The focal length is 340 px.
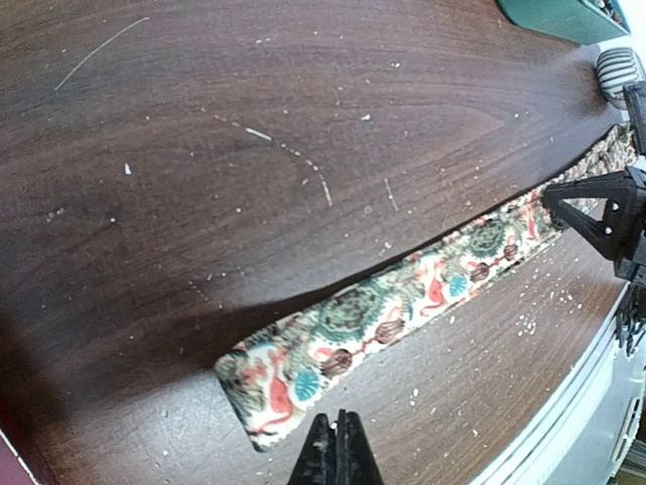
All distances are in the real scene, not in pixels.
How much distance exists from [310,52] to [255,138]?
60 mm

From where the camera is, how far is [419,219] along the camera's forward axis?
18.9 centimetres

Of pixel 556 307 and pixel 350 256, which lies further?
pixel 556 307

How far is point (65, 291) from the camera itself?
10.8 cm

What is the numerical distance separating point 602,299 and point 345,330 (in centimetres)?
39.0

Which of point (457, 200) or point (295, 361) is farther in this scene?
point (457, 200)

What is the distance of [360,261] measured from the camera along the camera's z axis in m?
0.171

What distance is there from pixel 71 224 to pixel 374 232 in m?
0.144

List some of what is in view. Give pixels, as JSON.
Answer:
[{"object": "tie", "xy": [404, 303]}]

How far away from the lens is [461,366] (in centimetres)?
20.7

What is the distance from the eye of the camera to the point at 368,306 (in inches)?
6.40

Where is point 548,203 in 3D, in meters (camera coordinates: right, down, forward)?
(0.182, -0.041, 0.244)

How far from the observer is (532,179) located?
0.820 feet

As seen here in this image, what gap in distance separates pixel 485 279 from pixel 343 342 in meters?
0.110

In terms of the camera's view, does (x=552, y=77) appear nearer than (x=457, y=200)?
No

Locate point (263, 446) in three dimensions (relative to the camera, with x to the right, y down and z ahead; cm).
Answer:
(-2.7, 7.6, 11.7)

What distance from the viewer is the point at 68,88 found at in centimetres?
10.5

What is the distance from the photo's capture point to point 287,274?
0.502ft
